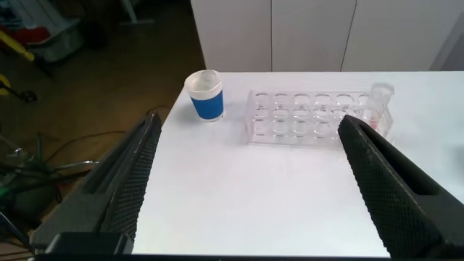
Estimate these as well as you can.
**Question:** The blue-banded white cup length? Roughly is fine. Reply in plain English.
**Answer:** The longest side of the blue-banded white cup is approximately 4 in.

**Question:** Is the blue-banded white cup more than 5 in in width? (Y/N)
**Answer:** N.

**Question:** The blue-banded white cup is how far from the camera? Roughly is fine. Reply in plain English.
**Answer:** Measured from the camera, the blue-banded white cup is 19 in away.

